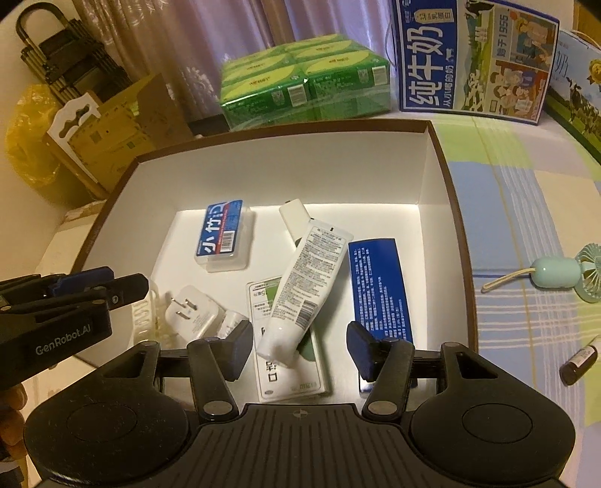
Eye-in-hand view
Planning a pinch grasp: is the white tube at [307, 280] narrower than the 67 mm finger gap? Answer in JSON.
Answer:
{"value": true}
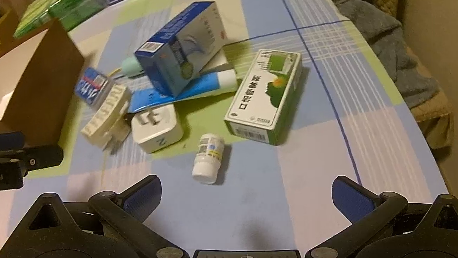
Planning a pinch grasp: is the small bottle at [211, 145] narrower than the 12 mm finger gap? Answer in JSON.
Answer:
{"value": false}
